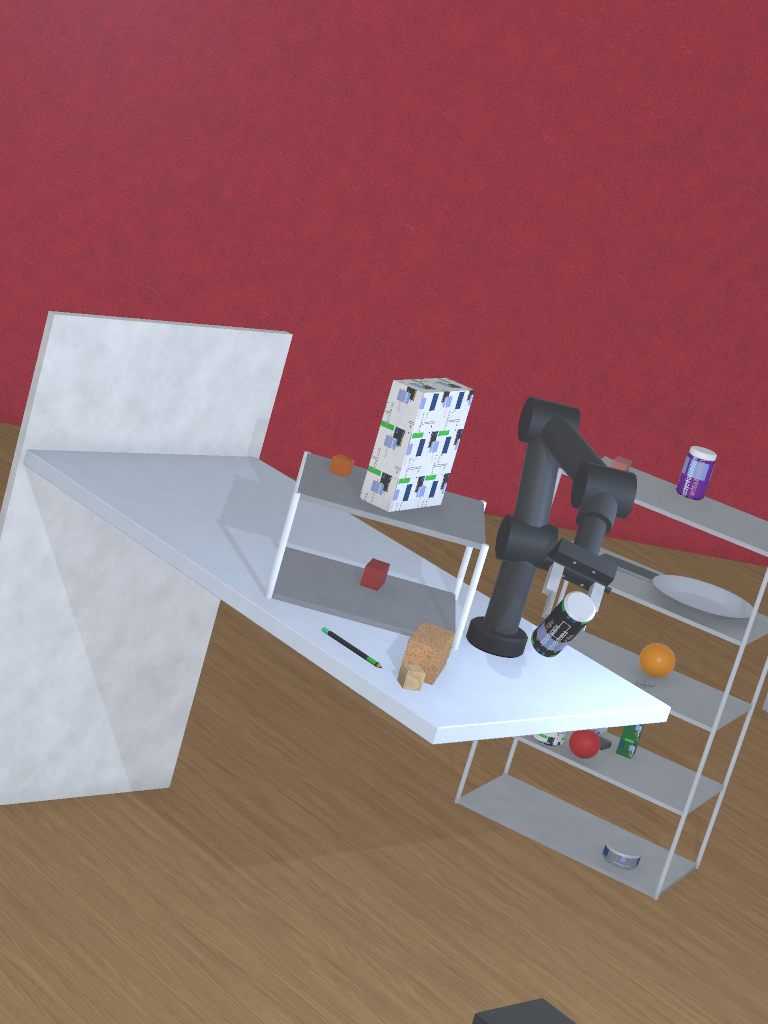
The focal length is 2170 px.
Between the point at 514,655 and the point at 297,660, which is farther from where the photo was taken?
the point at 297,660

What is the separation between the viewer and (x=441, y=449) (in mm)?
3705

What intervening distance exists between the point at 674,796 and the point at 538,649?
1555 millimetres

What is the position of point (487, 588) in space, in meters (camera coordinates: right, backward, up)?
(0.320, -6.705, -0.236)

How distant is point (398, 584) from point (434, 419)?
1.234 ft

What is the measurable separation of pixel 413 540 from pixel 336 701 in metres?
1.599

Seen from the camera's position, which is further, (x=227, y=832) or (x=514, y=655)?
(x=227, y=832)

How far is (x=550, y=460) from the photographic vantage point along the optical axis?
367.8 centimetres

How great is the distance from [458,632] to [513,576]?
0.134 meters

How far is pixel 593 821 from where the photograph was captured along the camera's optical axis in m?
5.136

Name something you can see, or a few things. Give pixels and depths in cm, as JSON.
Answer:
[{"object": "box", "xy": [416, 443], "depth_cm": 362.9}]

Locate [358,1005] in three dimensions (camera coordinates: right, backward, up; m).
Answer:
(-0.047, -4.009, -0.911)

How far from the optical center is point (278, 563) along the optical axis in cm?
363.1

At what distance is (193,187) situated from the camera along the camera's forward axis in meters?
6.862

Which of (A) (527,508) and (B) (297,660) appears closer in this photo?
(A) (527,508)

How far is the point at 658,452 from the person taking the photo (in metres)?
7.630

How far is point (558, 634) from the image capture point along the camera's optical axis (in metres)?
3.361

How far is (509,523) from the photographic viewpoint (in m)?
3.655
